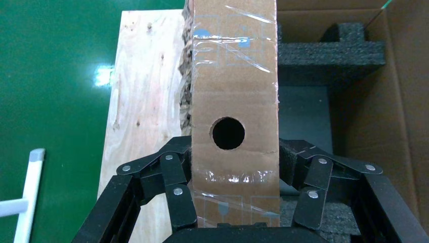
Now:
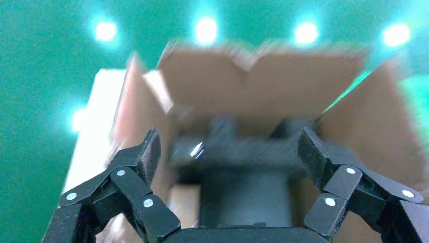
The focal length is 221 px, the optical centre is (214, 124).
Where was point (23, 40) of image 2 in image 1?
out of view
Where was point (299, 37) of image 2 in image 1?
out of view
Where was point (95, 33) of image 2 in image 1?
out of view
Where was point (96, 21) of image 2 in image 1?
out of view
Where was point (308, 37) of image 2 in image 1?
out of view
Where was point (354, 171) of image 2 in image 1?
on the gripper
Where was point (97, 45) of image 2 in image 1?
out of view
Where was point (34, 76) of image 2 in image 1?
out of view
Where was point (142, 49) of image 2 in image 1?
out of view
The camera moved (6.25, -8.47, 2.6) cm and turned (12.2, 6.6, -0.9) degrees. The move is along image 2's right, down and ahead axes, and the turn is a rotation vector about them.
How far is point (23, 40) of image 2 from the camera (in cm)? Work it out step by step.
In image 1: out of view, so can't triangulate
Depth by eye: about 46.0 cm
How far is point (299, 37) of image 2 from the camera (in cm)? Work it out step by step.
In image 1: out of view, so can't triangulate
Depth by eye: about 48.3 cm
